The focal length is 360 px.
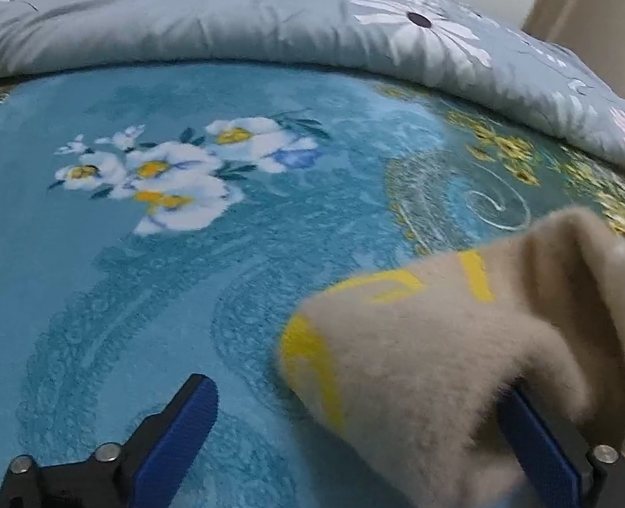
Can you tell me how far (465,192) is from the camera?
30.3 centimetres

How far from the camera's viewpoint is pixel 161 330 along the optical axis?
0.587 feet

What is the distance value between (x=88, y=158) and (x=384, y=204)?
252 mm

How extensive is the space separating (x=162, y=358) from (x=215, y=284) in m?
0.054

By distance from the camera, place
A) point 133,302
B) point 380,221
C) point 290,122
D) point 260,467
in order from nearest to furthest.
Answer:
point 260,467 < point 133,302 < point 380,221 < point 290,122

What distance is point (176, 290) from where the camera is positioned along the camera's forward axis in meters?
0.196

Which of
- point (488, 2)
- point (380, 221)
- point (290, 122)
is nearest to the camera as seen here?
point (380, 221)

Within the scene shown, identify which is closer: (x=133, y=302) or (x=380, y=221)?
(x=133, y=302)

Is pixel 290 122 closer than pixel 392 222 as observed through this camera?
No

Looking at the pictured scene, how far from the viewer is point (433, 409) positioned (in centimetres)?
9.4

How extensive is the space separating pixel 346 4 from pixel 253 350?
1.748ft

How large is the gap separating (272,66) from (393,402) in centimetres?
40.6

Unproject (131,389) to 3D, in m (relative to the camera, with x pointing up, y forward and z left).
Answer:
(-0.067, 0.155, 0.094)

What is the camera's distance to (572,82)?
50.8 centimetres

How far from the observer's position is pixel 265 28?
1.250ft

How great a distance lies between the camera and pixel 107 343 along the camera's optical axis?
0.167m

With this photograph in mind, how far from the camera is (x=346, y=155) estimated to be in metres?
0.298

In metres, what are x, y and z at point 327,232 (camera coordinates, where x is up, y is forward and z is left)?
(0.014, 0.238, -0.010)

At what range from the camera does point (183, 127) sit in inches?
11.43

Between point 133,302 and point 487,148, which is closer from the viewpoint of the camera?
point 133,302

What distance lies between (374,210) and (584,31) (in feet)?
11.867

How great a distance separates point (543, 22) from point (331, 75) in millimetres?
3789

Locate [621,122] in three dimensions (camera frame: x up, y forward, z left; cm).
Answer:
(26.6, 45.0, -58.1)
